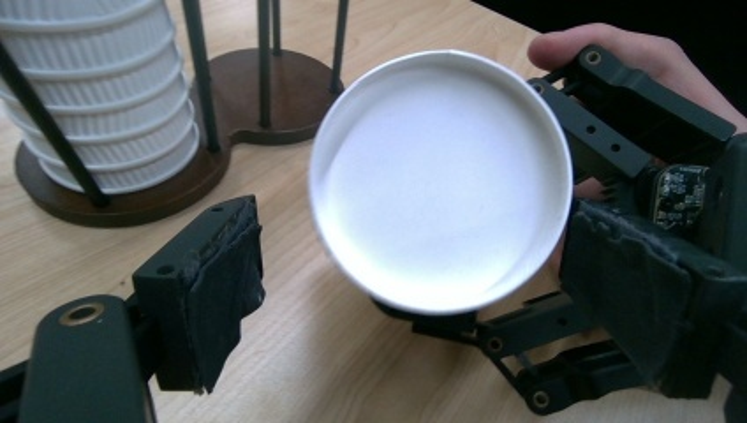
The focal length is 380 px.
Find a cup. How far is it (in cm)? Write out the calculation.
Pixel: (443, 180)
Edge pixels: (347, 89), (531, 274)
Apparent span = sqrt((531 - 347)^2 + (274 - 89)^2) = 261 px
Physical span ≈ 5.8 cm
Depth = focal length * physical span / apparent span = 380 * 5.8 / 261 = 8.4 cm
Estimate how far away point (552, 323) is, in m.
0.126
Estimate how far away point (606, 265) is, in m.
0.080
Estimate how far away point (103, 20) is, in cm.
14.0
